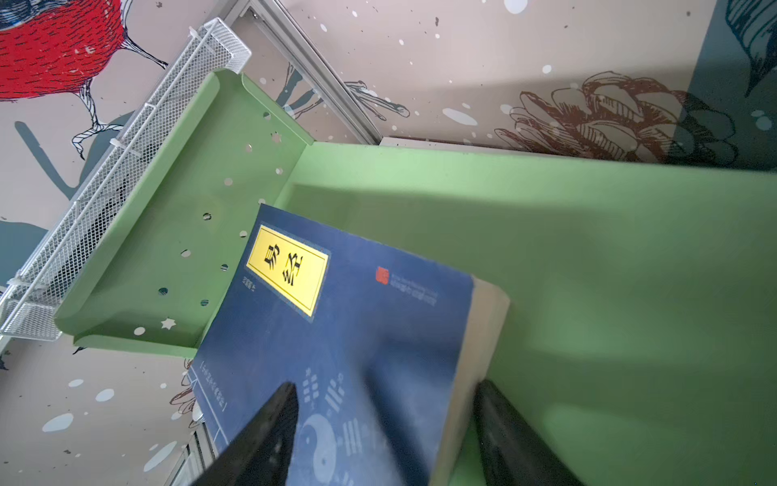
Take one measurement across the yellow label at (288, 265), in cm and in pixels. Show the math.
Real size: about 3.0 cm
Edge pixels: (277, 290), (300, 242)
Apparent size = sqrt((300 - 277)^2 + (290 - 242)^2) = 53 px
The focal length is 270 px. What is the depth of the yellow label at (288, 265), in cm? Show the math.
Distance from the camera = focal length * real size / apparent size = 270 * 3.0 / 53 = 15.3 cm
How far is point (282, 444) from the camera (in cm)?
8.1
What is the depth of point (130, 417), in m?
0.528
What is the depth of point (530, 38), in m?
0.312
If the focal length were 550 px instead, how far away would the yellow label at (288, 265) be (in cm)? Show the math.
Distance from the camera = focal length * real size / apparent size = 550 * 3.0 / 53 = 31.1 cm
